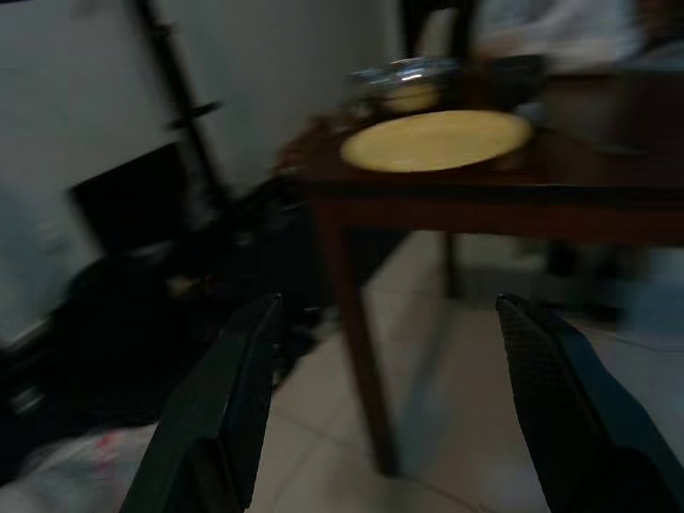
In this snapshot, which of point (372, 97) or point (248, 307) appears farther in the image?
point (372, 97)

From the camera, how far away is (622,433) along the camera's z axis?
0.067 m

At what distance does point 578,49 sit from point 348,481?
0.832 metres

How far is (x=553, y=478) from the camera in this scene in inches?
3.13

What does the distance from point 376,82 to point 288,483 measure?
0.748 metres

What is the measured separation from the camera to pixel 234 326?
9.0 cm

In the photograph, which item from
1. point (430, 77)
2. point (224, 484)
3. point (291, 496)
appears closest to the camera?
point (224, 484)

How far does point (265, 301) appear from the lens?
9.6 cm

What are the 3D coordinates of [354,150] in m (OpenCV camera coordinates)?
(0.014, -0.117, 0.506)

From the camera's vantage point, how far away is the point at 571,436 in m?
0.073

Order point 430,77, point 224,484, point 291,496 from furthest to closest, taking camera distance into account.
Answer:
point 291,496 > point 430,77 > point 224,484

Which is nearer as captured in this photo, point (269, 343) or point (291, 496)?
point (269, 343)

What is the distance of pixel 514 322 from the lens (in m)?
0.098

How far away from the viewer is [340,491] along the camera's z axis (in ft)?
2.683

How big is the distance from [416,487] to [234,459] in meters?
0.853

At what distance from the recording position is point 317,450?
895mm

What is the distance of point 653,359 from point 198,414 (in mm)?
1126

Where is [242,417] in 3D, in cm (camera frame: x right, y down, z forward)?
(-1.7, 2.9, 7.5)

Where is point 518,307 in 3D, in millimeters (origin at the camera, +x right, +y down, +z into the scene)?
(41, 13, 99)

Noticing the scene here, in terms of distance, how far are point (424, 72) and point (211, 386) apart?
0.592 metres

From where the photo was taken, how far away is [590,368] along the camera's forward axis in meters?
0.077

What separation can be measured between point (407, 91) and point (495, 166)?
0.669 feet

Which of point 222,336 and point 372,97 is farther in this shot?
point 372,97
